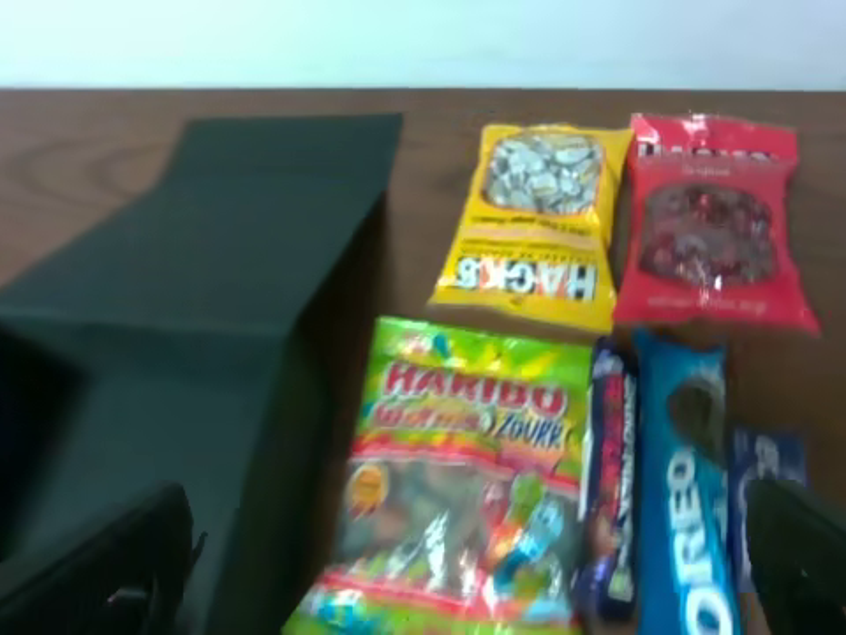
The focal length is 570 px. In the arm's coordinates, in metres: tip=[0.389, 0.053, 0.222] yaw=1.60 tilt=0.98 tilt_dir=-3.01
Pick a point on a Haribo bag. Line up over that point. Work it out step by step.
Haribo bag: pixel (457, 477)
Going straight down, the gripper lands at: (524, 614)
Error right in the picture ≈ -0.032 m
Error up in the picture ≈ 0.066 m
Picture right, in the arm's axes = (cos(yaw), sin(yaw)) = (cos(1.60), sin(1.60)) = (-0.029, 1.000)
Picture up, in the arm's axes = (-sin(yaw), cos(yaw)) = (-1.000, -0.029)
Move = error right × picture right + error up × picture up = -0.032 × (-0.029, 1.000) + 0.066 × (-1.000, -0.029) = (-0.065, -0.034) m
Goal = tip + move = (0.389, 0.053) + (-0.065, -0.034) = (0.324, 0.019) m
Distance to move = √((-0.065)² + (-0.034)²) = 0.073 m
Already lined up (within 0.02 m)? 0.073 ≥ 0.02, so no
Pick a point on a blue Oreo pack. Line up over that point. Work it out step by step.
Blue Oreo pack: pixel (682, 485)
Going straight down, the gripper lands at: (524, 614)
Error right in the picture ≈ 0.080 m
Error up in the picture ≈ 0.053 m
Picture right, in the arm's axes = (cos(yaw), sin(yaw)) = (cos(1.60), sin(1.60)) = (-0.029, 1.000)
Picture up, in the arm's axes = (-sin(yaw), cos(yaw)) = (-1.000, -0.029)
Move = error right × picture right + error up × picture up = 0.080 × (-0.029, 1.000) + 0.053 × (-1.000, -0.029) = (-0.055, 0.078) m
Goal = tip + move = (0.389, 0.053) + (-0.055, 0.078) = (0.334, 0.131) m
Distance to move = √((-0.055)² + 0.078²) = 0.095 m
Already lined up (within 0.02 m)? 0.095 ≥ 0.02, so no
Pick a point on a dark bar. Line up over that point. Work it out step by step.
Dark bar: pixel (610, 477)
Going straight down, the gripper lands at: (524, 614)
Error right in the picture ≈ 0.048 m
Error up in the picture ≈ 0.063 m
Picture right, in the arm's axes = (cos(yaw), sin(yaw)) = (cos(1.60), sin(1.60)) = (-0.029, 1.000)
Picture up, in the arm's axes = (-sin(yaw), cos(yaw)) = (-1.000, -0.029)
Move = error right × picture right + error up × picture up = 0.048 × (-0.029, 1.000) + 0.063 × (-1.000, -0.029) = (-0.064, 0.046) m
Goal = tip + move = (0.389, 0.053) + (-0.064, 0.046) = (0.325, 0.099) m
Distance to move = √((-0.064)² + 0.046²) = 0.079 m
Already lined up (within 0.02 m)? 0.079 ≥ 0.02, so no
